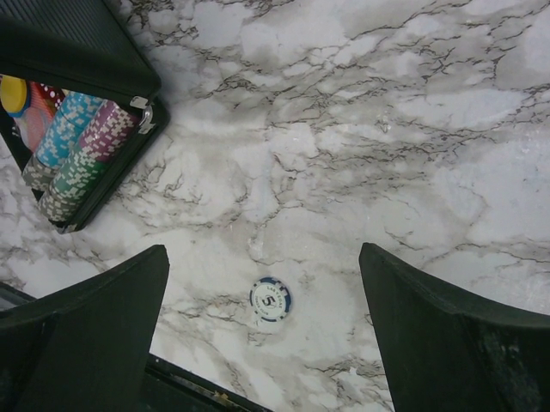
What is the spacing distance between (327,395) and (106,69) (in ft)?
1.050

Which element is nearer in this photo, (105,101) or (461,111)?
(461,111)

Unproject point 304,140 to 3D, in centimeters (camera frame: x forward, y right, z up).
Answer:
(27.9, 2.3, 5.6)

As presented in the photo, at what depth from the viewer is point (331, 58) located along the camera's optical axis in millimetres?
261

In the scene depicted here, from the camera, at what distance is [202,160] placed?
1.079 feet

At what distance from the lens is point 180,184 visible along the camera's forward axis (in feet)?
1.134

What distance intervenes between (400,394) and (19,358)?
0.328ft

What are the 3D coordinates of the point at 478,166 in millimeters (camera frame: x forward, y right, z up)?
(225, 135, 28)

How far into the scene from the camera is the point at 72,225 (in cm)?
38.6

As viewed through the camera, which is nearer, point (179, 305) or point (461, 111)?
point (461, 111)

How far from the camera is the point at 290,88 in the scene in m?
0.279

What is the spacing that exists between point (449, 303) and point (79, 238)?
462mm

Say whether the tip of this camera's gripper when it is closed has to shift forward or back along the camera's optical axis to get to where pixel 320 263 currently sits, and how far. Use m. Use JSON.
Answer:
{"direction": "forward", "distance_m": 0.137}

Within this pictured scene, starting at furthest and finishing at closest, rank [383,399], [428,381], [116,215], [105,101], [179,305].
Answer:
[116,215], [179,305], [105,101], [383,399], [428,381]

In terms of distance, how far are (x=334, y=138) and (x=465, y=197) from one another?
0.340ft

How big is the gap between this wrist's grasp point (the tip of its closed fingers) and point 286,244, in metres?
0.150

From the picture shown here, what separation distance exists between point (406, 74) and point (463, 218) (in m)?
0.110

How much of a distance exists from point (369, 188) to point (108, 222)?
31.1 cm

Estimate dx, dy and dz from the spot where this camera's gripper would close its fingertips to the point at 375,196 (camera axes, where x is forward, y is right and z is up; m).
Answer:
(0.110, 0.081, 0.028)

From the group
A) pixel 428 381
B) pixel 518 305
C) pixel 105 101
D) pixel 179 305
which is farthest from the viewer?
pixel 179 305

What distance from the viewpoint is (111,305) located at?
0.097 m

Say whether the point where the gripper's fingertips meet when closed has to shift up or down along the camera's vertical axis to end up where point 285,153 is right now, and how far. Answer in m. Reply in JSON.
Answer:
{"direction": "up", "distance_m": 0.066}

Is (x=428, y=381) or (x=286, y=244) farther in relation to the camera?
(x=286, y=244)

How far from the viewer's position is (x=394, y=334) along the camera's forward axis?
10.7cm

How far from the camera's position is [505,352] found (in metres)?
0.055

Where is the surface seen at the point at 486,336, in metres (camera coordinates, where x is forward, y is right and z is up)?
(0.060, 0.038, -0.023)

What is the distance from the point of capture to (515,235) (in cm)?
22.1
